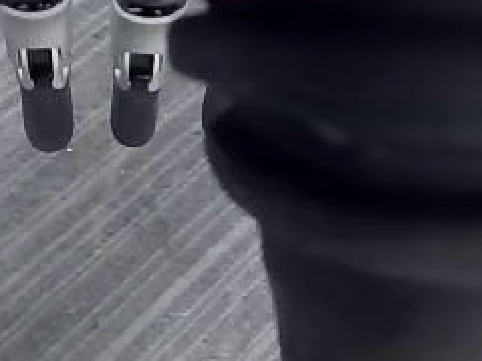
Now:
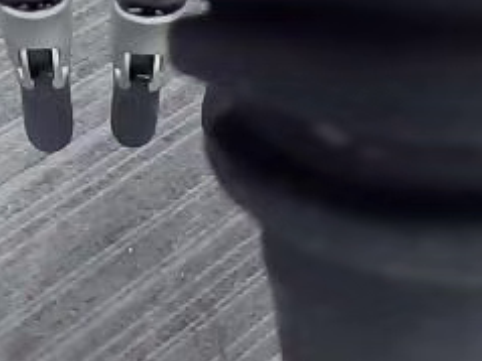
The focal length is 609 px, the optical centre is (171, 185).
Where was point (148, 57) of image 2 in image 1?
on the gripper
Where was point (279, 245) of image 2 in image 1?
on the gripper
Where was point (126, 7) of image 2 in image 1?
on the gripper
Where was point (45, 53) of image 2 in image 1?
on the gripper
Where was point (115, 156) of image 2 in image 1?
hidden
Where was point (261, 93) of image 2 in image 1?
on the gripper
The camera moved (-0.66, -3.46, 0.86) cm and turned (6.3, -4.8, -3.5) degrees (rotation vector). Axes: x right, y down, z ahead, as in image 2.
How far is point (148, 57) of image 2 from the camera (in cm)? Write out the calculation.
In image 1: it moves with the camera, so can't triangulate
Depth ≈ 16.7 cm
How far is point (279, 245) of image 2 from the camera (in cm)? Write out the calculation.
In image 1: it moves with the camera, so can't triangulate
Depth ≈ 6.9 cm
